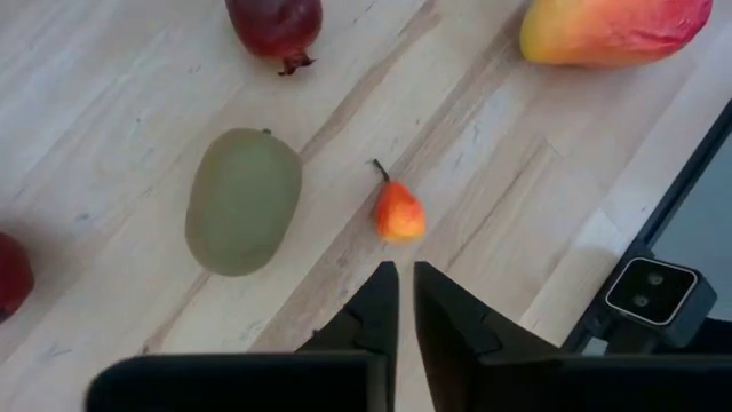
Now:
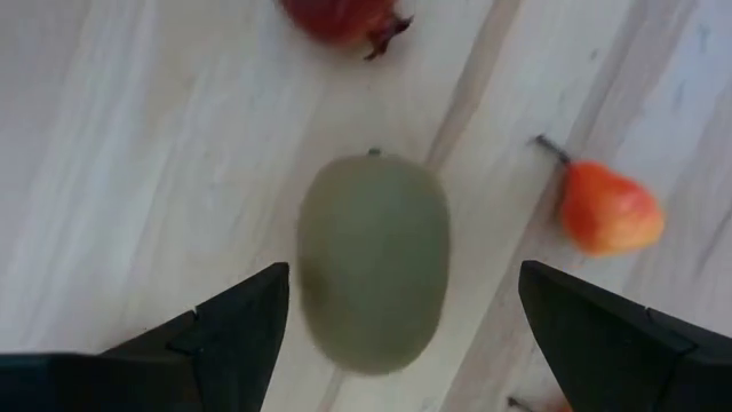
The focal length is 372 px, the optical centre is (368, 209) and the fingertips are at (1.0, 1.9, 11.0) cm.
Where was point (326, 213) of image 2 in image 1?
[219, 160]
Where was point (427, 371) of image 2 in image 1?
[262, 298]
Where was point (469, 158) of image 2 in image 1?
[329, 159]
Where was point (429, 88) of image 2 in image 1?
[315, 107]
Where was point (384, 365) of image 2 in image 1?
[231, 269]
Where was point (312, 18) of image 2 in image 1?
[251, 35]
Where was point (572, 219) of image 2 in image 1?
[379, 213]
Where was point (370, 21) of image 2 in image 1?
[288, 51]
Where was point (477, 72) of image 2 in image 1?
[348, 108]
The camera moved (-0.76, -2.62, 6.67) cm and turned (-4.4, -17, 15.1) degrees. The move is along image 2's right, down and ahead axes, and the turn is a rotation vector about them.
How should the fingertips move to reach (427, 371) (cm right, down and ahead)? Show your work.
Match in image 1: (262, 298)
Lens distortion: small
With the camera's turn undone = (262, 298) rotated by (4.4, 17, -15.1) degrees = (396, 275)
Parallax in y = 275 - 371 = -96 px
Pixels from centre = 275 - 209 = 66 px
Depth = (focal length * move down - pixels from centre * move ahead) / parallax = (372 * (-2.62) - 66 * 6.67) / (-96) = (-974.64 - 440.22) / (-96) = -1414.86 / (-96) = 14.7 cm
Right of the camera = (x - centre x) * depth / focal length = (427 - 368) * 14.7 / 372 = 2.3 cm
Down from the camera = (y - centre y) * depth / focal length = (371 - 209) * 14.7 / 372 = 6.4 cm
Offset = (right, down, depth) - fingertips = (2.3, 6.4, 14.7) - (1.0, 1.9, 11.0) = (1.3, 4.5, 3.7) cm
Would the fingertips close on that exact spot? no
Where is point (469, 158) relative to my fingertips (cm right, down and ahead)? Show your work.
Match in image 1: (329, 159)
Lens distortion: small
With the camera's turn undone = (329, 159) rotated by (4.4, 17, -15.1) degrees = (423, 127)
Parallax in x = 423 - 469 = -46 px
Pixels from centre = 423 - 368 = 55 px
Depth = (focal length * move right - pixels from centre * move ahead) / parallax = (372 * (-0.76) - 55 * 6.67) / (-46) = (-282.72 - 366.85) / (-46) = -649.57 / (-46) = 14.1 cm
Right of the camera = (x - centre x) * depth / focal length = (469 - 368) * 14.1 / 372 = 3.8 cm
Down from the camera = (y - centre y) * depth / focal length = (158 - 209) * 14.1 / 372 = -1.9 cm
Offset = (right, down, depth) - fingertips = (3.8, -1.9, 14.1) - (1.0, 1.9, 11.0) = (2.8, -3.8, 3.1) cm
Would the fingertips close on that exact spot? no
